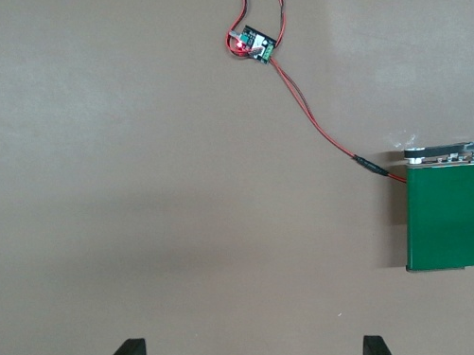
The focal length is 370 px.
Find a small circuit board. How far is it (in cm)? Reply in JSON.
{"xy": [261, 45], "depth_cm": 51.5}
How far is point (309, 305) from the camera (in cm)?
61.8
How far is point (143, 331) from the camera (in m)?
0.630
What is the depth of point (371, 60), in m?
0.529
